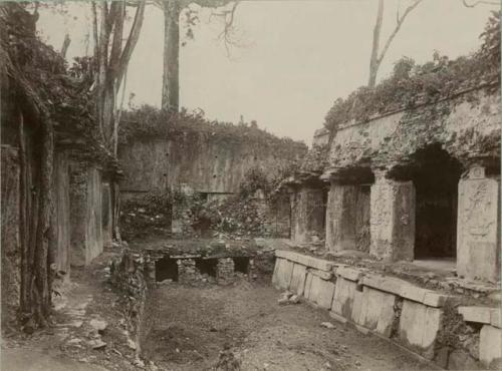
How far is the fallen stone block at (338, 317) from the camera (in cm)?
877.3
